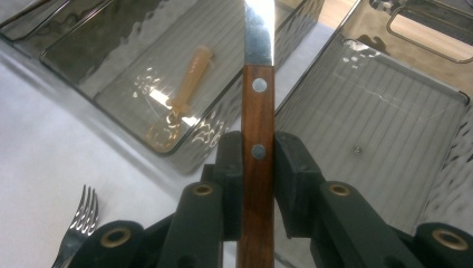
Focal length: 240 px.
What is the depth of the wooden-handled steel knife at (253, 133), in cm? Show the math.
Physical size: about 1.1 cm
Opposite edges: (242, 133), (273, 134)
Apparent size = sqrt((273 - 242)^2 + (134 - 133)^2) = 31 px
Distance from the camera = focal length * physical size / apparent size = 240 * 1.1 / 31 = 8.5 cm
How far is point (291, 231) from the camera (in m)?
0.074
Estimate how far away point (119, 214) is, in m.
0.228
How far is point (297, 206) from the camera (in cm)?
7.2
